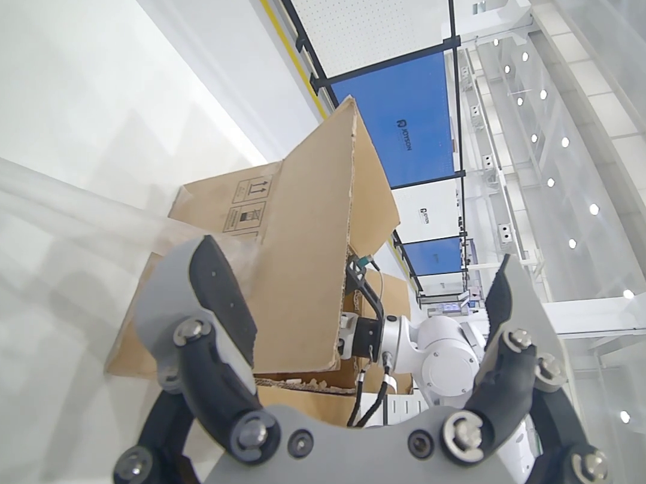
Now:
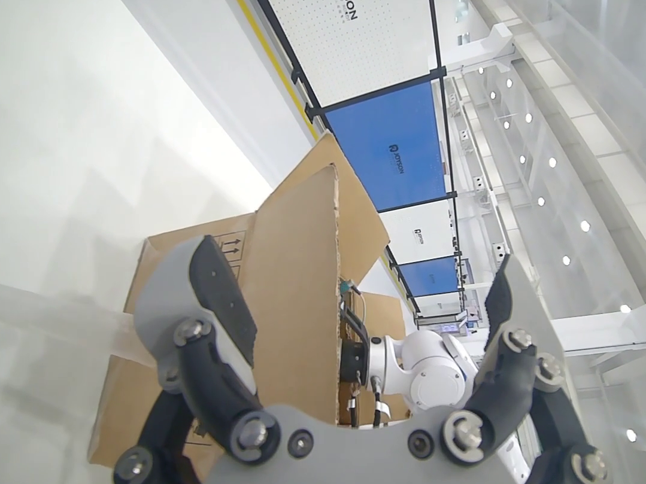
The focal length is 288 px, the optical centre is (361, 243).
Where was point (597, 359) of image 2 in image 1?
[596, 342]
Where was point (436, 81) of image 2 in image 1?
[449, 52]
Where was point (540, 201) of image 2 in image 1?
[550, 182]
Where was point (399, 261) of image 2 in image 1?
[403, 240]
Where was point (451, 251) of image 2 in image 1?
[456, 231]
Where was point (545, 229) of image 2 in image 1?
[553, 211]
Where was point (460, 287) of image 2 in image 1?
[464, 267]
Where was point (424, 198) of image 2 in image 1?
[431, 177]
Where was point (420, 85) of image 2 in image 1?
[432, 56]
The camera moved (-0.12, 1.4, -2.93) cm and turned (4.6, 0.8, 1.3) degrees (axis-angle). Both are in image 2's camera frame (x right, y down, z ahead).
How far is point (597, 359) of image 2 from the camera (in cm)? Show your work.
Same point in image 1: (596, 342)
Lens distortion: too large to triangulate
Depth by eye ~ 555.2 cm
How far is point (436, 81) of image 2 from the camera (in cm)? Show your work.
Same point in image 1: (449, 52)
Lens distortion: small
With the camera's turn undone = (449, 52) rotated by (-4.6, -0.8, -1.3) degrees = (437, 83)
Parallax in y = 83 - 81 = 2 px, too small to triangulate
Depth by eye ~ 223.4 cm
